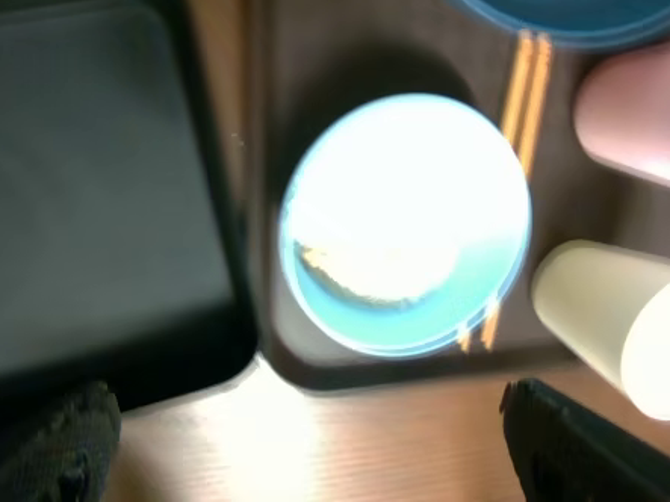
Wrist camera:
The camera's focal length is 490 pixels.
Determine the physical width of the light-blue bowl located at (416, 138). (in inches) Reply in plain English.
Around 4.8 inches, I'd say.
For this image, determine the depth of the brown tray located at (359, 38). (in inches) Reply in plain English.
Estimated at 9.6 inches.
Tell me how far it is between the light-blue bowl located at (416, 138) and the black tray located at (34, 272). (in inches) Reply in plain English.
approx 7.7 inches
